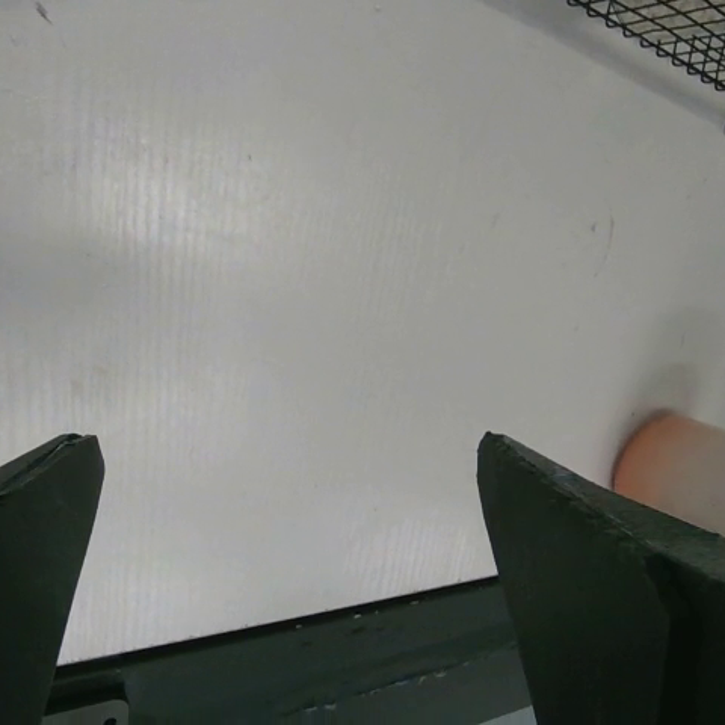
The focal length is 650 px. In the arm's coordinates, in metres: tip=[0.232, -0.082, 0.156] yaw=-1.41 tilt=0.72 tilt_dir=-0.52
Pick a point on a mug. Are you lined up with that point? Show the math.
Mug: at (716, 481)
Going straight down, the gripper lands at: (126, 317)
Offset right in the picture ≈ 0.345 m
Offset up in the picture ≈ -0.132 m
Picture right, in the arm's axes = (cos(yaw), sin(yaw)) = (cos(-1.41), sin(-1.41)) = (0.160, -0.987)
Picture up, in the arm's axes = (-sin(yaw), cos(yaw)) = (0.987, 0.160)
Move = offset right · picture right + offset up · picture up = 0.345 · (0.160, -0.987) + (-0.132) · (0.987, 0.160) = (-0.075, -0.362) m
Goal = tip + move = (0.232, -0.082) + (-0.075, -0.362) = (0.157, -0.444) m
Length of the move = √((-0.075)² + (-0.362)²) = 0.370 m
Lined up (within 0.02 m)? 0.370 ≥ 0.02, so no
